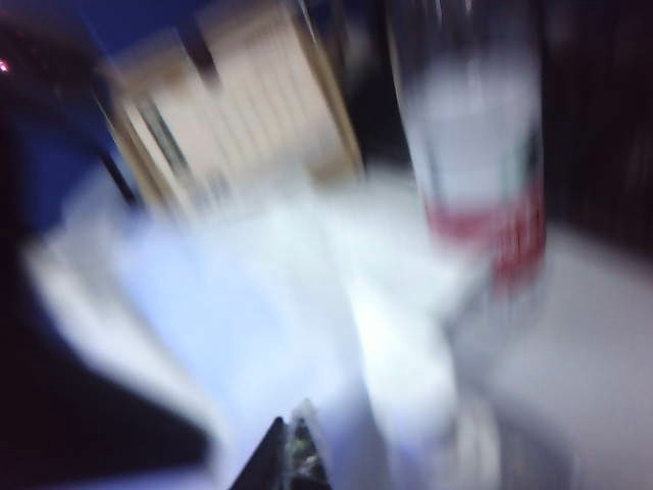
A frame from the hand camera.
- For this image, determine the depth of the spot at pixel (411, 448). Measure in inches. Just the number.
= 9.8
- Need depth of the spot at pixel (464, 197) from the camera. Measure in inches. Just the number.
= 8.6
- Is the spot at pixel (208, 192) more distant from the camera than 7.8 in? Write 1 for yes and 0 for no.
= 1
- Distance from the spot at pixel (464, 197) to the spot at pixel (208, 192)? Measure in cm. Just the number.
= 28.0
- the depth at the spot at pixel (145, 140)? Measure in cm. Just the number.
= 41.7
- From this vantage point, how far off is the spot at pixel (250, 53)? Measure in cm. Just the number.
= 40.1
